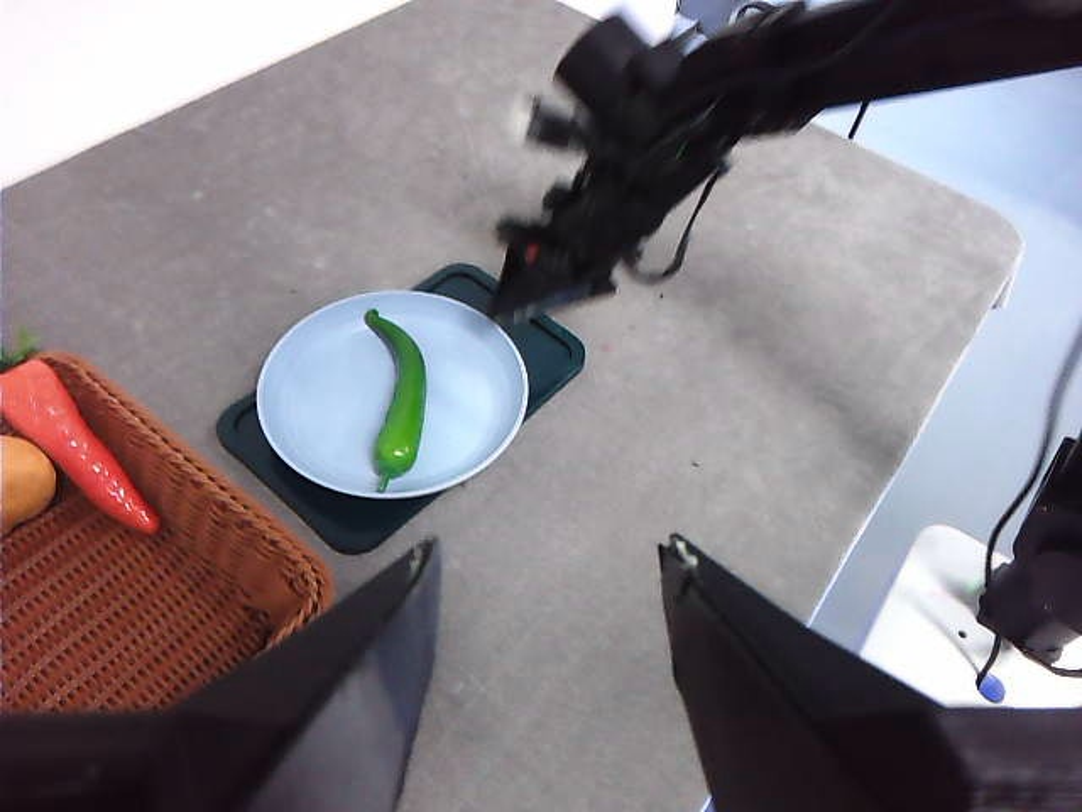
- Of the two, the pepper located at (399, 435) and the brown woven wicker basket, which is closest to the camera?
- the brown woven wicker basket
- The plate — how wide is it in reality in centimetres?
- 20.3 centimeters
- What's the depth of the plate in this frame in centimetres?
- 60.6 centimeters
